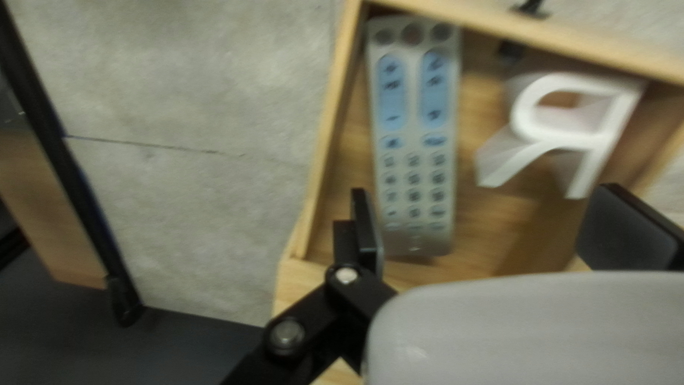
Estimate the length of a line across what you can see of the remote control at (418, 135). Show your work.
Real span ~ 4.9 cm
Edge pixels: (372, 135), (455, 135)
Apparent span = 455 - 372 = 83 px
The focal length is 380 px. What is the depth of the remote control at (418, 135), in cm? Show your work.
Distance from the camera = focal length * real span / apparent span = 380 * 4.9 / 83 = 22.4 cm
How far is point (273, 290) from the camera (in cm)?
53.9
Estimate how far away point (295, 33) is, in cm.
31.4
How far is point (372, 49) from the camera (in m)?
0.208
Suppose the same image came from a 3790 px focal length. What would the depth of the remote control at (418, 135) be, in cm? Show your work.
Distance from the camera = focal length * real span / apparent span = 3790 * 4.9 / 83 = 223.7 cm
